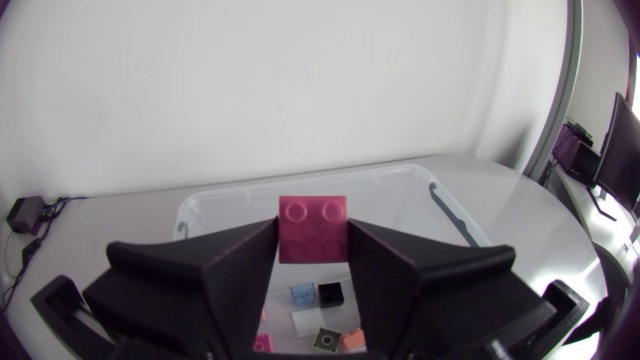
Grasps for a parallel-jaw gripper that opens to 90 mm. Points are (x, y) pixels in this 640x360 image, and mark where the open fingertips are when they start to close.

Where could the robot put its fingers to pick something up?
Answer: [[295, 279], [308, 317]]

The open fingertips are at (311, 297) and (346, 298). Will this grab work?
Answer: No

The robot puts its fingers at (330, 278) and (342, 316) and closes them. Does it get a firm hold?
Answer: Yes

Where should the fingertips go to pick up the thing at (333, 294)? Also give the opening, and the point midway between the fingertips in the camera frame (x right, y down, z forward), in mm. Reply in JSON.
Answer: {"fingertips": [[326, 276], [331, 321]], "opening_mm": 76, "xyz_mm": [27, 193, 282]}

